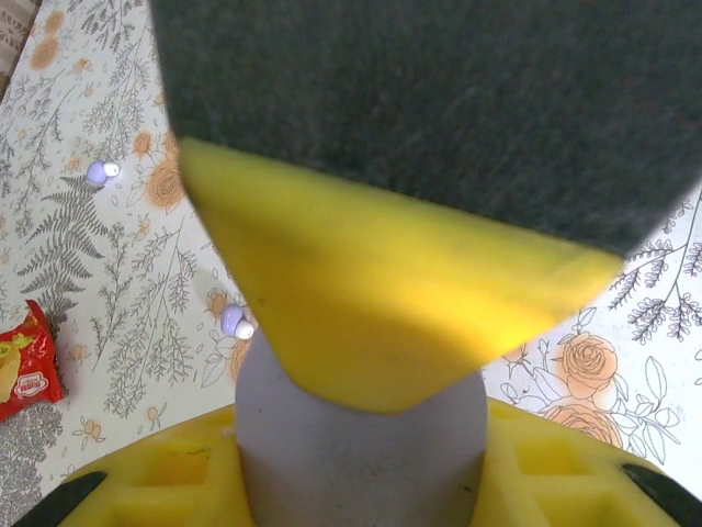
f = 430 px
Of the spot at (61, 203) and the spot at (69, 450), the shallower in depth is the spot at (69, 450).
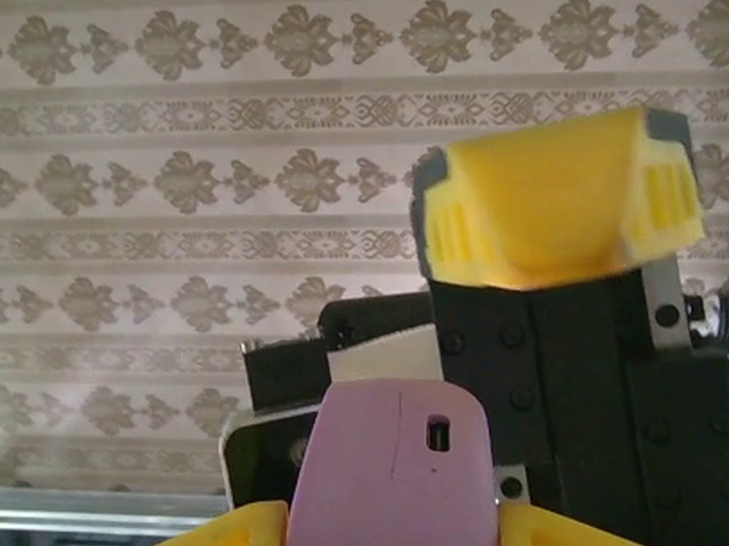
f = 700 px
Of the spot at (188, 38) and the spot at (377, 355), the shallower in depth is the spot at (377, 355).
